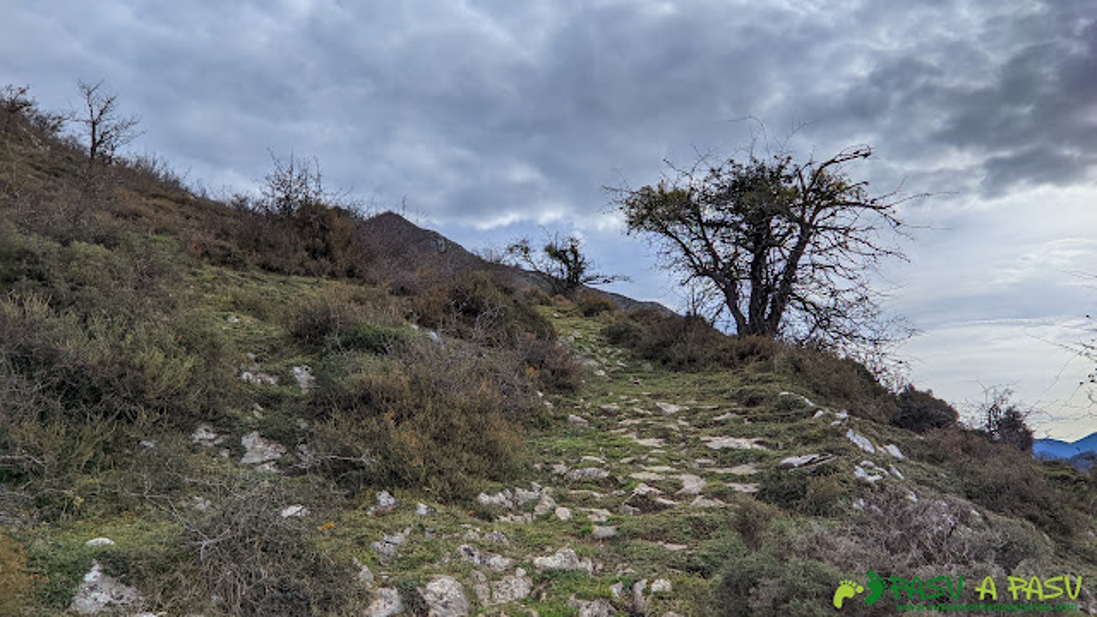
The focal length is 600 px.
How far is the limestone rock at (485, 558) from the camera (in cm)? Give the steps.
Endpoints: (457, 550), (512, 567)
Real size ≈ 37.6 cm
Apparent size = √((512 - 457)² + (567 - 550)²) = 58 px
Distance from the camera = focal length · real size / apparent size = 600 · 37.6 / 58 = 389.0 cm
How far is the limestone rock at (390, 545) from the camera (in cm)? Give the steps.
Endpoints: (376, 554), (411, 528)
Real size ≈ 27.4 cm
Apparent size = √((411 - 376)² + (554 - 528)²) = 44 px
Distance from the camera = focal length · real size / apparent size = 600 · 27.4 / 44 = 373.6 cm
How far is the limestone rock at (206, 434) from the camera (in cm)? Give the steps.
Endpoints: (193, 432), (224, 441)
Real size ≈ 27.3 cm
Apparent size = √((224 - 193)² + (441 - 432)²) = 32 px
Distance from the camera = focal length · real size / apparent size = 600 · 27.3 / 32 = 511.9 cm
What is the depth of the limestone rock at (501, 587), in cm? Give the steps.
Endpoints: (477, 596), (532, 580)
Real size ≈ 34.3 cm
Apparent size = √((532 - 477)² + (596 - 580)²) = 57 px
Distance from the camera = focal length · real size / apparent size = 600 · 34.3 / 57 = 361.1 cm
